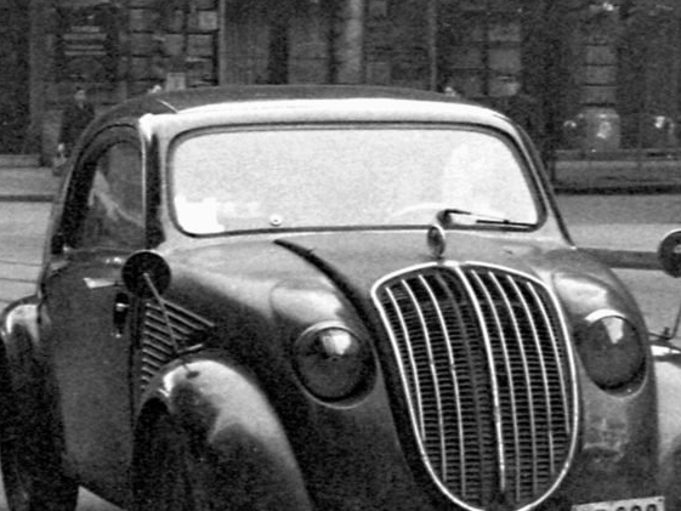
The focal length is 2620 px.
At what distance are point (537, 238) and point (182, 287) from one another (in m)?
1.12

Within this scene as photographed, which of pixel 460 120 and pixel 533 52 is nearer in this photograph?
pixel 460 120

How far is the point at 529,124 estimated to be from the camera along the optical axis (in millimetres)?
36525

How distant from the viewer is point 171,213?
7.74 meters

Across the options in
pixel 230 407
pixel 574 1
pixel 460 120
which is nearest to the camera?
pixel 230 407

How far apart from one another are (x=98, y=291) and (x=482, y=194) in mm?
1207

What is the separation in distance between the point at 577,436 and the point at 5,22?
1343 inches

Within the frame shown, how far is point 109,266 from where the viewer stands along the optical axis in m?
8.01

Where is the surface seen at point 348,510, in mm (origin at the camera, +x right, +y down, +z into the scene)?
(22, 644, 6621)

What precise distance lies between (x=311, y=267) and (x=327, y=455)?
2.16 feet

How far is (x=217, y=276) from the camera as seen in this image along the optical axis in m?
7.19

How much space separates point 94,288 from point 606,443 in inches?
77.2

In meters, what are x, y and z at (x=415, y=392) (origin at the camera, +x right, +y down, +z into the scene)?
(0.19, 0.35, 6.67)

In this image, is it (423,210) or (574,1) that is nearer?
(423,210)

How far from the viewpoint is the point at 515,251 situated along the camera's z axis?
7.31 meters

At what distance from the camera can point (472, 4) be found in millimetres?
43107

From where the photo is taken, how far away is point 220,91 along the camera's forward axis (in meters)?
8.23

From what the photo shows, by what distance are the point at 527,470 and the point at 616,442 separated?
26 cm

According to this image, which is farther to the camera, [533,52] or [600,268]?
[533,52]

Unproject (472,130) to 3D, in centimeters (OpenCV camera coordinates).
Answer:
(40, -38, 805)

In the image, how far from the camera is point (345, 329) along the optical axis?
22.1ft

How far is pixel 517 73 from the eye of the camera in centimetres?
4698

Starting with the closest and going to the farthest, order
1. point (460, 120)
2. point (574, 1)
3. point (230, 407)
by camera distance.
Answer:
point (230, 407) < point (460, 120) < point (574, 1)
